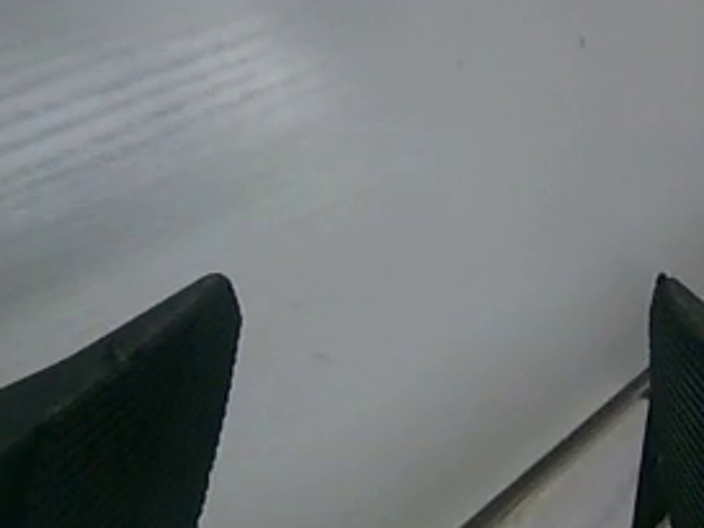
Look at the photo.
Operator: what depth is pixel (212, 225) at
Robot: 0.273m
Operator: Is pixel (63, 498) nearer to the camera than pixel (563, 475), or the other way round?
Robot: pixel (63, 498)
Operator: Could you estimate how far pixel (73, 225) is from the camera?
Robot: 0.244m
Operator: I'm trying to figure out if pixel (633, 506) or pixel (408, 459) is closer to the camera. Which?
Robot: pixel (408, 459)
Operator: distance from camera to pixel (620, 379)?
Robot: 0.489m
